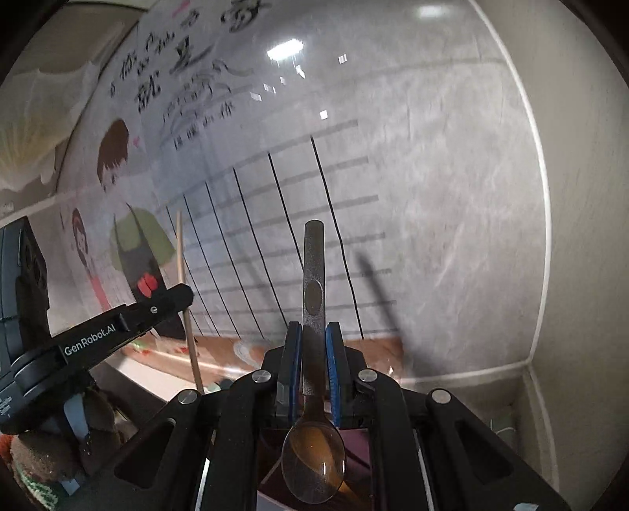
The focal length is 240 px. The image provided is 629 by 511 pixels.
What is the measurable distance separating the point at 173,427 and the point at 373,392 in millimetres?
65

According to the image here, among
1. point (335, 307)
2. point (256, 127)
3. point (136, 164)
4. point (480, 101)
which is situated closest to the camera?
point (480, 101)

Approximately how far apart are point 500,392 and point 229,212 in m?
0.349

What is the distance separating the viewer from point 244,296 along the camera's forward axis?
0.866 feet

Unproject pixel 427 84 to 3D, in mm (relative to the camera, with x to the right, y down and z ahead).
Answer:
(84, -135, 125)

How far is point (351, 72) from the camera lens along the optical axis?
0.140 meters

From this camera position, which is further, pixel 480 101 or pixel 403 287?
pixel 403 287

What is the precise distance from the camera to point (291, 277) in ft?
0.758

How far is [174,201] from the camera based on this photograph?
0.249m

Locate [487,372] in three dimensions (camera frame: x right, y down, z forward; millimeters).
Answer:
(184, 111, 188)

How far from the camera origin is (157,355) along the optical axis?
1.428 feet

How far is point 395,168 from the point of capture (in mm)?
161

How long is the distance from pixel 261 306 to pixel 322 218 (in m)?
0.123

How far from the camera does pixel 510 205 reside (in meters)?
0.136

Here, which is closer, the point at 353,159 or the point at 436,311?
the point at 353,159

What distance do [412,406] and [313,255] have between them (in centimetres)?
9.8

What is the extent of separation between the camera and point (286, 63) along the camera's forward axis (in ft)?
0.493

